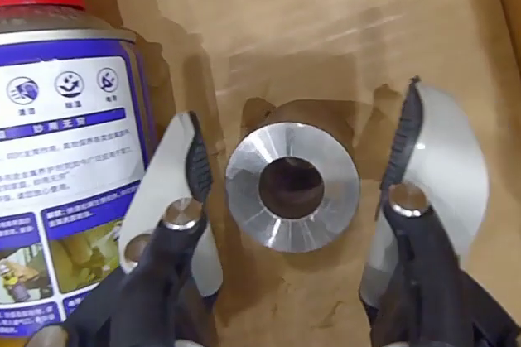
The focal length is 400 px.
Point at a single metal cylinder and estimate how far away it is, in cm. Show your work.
Pixel: (293, 223)
Edge pixels: (225, 187), (360, 187)
Size in the image = 360 - 225 = 135 px
True size ≈ 3.7 cm
Depth = focal length * true size / size in the image = 400 * 3.7 / 135 = 11.0 cm
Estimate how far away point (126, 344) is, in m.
0.06
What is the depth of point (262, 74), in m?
0.15
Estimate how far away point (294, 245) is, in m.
0.11
